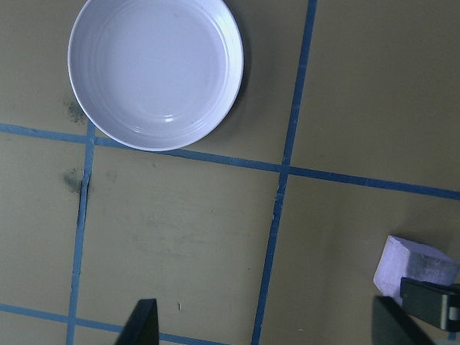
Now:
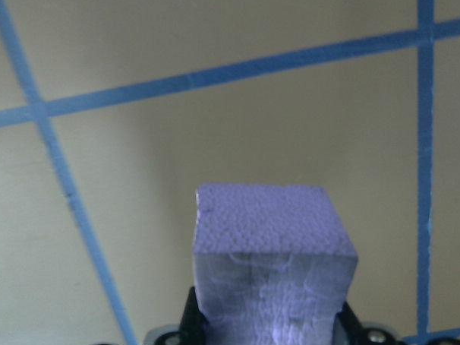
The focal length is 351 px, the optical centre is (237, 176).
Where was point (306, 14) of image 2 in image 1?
[432, 170]
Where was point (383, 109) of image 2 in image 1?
[456, 228]
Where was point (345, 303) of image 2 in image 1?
on the gripper
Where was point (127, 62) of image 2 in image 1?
[339, 162]
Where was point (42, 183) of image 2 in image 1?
[264, 204]
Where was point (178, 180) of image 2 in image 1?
[336, 228]
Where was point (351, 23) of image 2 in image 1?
[451, 182]
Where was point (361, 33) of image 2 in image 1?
[455, 188]
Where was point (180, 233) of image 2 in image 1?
[323, 259]
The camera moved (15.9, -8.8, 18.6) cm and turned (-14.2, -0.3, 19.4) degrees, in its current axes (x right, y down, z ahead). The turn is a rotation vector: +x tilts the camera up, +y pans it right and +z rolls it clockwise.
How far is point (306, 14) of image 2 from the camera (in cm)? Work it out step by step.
Same point in image 1: (432, 170)
Lens distortion: small
Without the rotation = (432, 170) rotated by (14.2, 0.3, -19.4) degrees = (417, 12)
Parallax in x = 417 - 306 = 111 px
Pixels from centre = 417 - 237 = 180 px
Depth = (focal length * move right - pixels from centre * move ahead) / parallax = (351 * 15.9 - 180 * 18.6) / 111 = (5580.9 - 3348) / 111 = 2232.9 / 111 = 20.1 cm
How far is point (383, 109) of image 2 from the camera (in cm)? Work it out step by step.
Same point in image 1: (456, 228)
Lens distortion: small
Without the rotation = (456, 228) rotated by (14.2, 0.3, -19.4) degrees = (453, 64)
Parallax in x = 453 - 383 = 70 px
Pixels from centre = 453 - 237 = 216 px
Depth = (focal length * move right - pixels from centre * move ahead) / parallax = (351 * 15.9 - 216 * 18.6) / 70 = (5580.9 - 4017.6) / 70 = 1563.3 / 70 = 22.3 cm
